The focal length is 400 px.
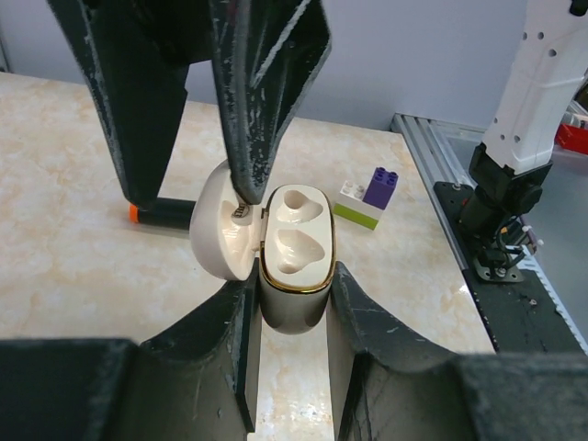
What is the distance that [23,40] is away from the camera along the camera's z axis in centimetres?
65.9

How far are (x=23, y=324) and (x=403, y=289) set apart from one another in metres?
0.408

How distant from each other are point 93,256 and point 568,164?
879 mm

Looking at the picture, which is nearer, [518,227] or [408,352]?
[408,352]

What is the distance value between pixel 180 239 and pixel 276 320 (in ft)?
1.230

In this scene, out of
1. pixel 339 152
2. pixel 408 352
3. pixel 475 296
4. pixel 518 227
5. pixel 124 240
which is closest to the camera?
pixel 408 352

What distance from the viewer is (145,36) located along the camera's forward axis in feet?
0.497

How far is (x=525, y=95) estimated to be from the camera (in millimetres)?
412

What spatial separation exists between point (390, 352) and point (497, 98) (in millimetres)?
876

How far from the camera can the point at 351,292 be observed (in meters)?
0.108

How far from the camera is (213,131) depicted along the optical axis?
2.098ft

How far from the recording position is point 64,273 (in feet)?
1.345

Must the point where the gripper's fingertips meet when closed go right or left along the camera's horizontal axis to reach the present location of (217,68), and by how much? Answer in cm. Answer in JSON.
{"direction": "left", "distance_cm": 2.2}

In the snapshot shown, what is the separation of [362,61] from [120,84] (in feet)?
2.183

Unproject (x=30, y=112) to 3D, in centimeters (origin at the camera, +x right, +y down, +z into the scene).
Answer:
(-38.9, -15.9, 58.0)

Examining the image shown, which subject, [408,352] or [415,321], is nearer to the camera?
[408,352]

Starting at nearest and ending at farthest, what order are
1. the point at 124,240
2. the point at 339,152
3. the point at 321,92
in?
the point at 124,240
the point at 339,152
the point at 321,92

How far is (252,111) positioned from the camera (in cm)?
12.5

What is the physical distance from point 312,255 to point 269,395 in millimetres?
291

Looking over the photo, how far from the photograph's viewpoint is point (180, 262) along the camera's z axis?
451mm

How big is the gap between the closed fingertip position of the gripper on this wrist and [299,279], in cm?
3.7

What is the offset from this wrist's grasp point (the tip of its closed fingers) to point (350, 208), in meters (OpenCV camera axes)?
(0.078, -0.036, 0.398)

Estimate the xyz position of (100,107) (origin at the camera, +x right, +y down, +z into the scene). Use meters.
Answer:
(-0.065, -0.038, 0.132)

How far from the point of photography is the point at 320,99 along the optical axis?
0.776 metres

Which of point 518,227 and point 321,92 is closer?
point 518,227

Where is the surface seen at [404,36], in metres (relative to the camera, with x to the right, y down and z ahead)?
(0.196, -0.326, 0.699)

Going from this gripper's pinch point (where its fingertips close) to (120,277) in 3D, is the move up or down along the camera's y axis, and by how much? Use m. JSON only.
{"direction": "down", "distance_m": 0.042}
